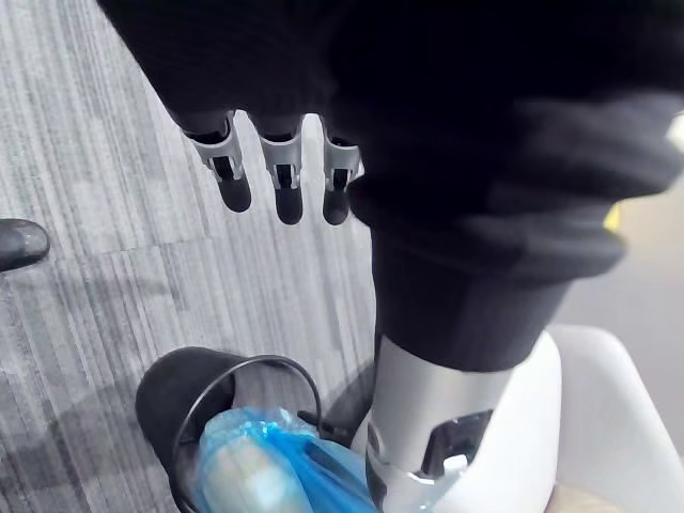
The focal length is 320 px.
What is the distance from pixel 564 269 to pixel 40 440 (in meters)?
0.634

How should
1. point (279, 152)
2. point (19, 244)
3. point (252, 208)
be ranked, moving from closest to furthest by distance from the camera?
1. point (279, 152)
2. point (19, 244)
3. point (252, 208)

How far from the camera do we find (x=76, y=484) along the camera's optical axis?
455mm

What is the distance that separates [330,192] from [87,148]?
0.508 m

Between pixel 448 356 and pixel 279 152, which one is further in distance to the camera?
pixel 279 152

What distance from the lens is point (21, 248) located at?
413mm

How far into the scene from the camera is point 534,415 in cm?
60.2

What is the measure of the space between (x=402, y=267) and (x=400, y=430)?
0.151 ft

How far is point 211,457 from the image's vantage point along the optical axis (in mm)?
307

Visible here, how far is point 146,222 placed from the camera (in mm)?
514

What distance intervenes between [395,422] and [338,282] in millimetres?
702

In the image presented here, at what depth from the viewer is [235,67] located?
63 millimetres

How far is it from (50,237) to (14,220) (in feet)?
0.136

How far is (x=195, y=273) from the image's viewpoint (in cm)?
56.2

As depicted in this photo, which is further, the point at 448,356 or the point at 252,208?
the point at 252,208

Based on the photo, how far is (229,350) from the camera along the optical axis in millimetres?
603

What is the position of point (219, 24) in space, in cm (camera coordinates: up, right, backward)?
(4.0, -2.2, -5.3)

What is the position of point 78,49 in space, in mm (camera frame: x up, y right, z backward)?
(313, -390, -458)

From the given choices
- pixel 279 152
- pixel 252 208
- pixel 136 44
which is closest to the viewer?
pixel 136 44

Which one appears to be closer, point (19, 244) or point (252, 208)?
point (19, 244)

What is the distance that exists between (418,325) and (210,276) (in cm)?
57.6

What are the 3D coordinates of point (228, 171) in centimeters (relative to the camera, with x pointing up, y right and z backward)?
(4.2, -5.4, -14.3)

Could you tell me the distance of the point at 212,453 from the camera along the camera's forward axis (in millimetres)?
310
